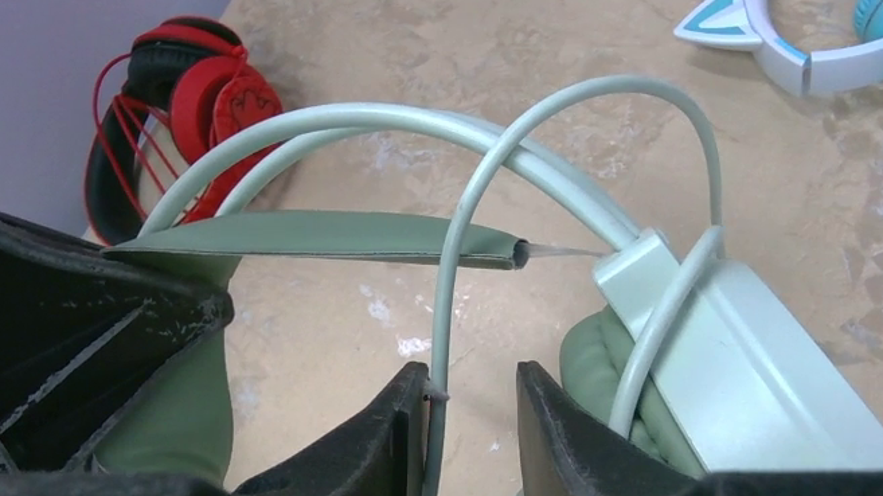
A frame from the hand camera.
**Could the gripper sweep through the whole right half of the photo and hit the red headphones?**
No

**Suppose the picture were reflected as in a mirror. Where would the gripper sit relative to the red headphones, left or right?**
Left

